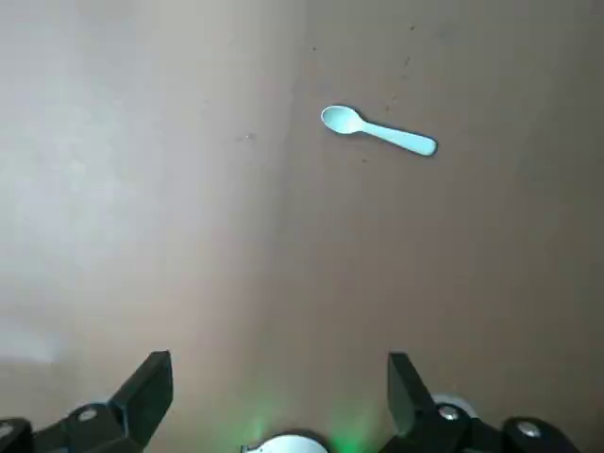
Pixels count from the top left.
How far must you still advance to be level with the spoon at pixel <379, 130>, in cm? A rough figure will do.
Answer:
34 centimeters.
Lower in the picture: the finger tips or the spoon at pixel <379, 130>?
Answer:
The finger tips.
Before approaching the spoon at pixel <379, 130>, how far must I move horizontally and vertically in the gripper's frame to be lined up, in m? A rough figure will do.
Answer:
Right 0.11 meters, up 0.14 meters.
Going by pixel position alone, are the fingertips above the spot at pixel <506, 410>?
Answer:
Yes.
